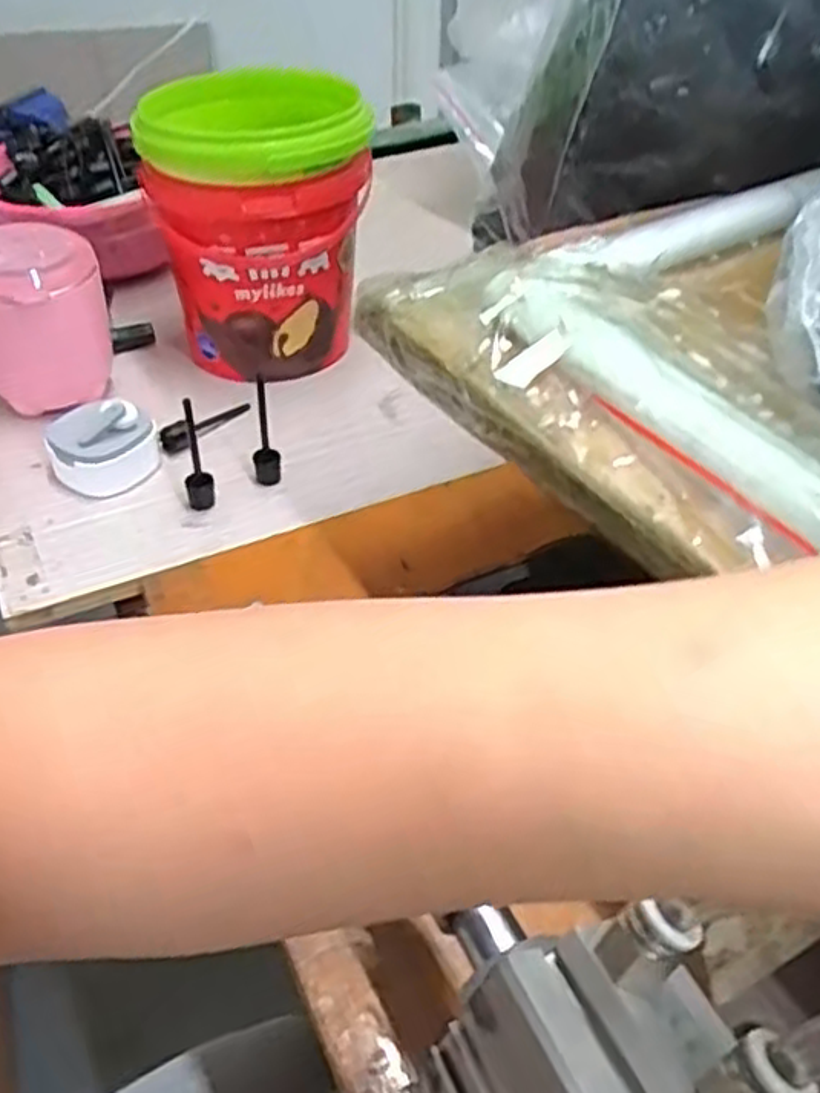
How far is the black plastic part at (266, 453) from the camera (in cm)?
47.6
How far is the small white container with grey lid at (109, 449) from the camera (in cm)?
49.3
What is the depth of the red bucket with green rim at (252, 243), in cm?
57.2
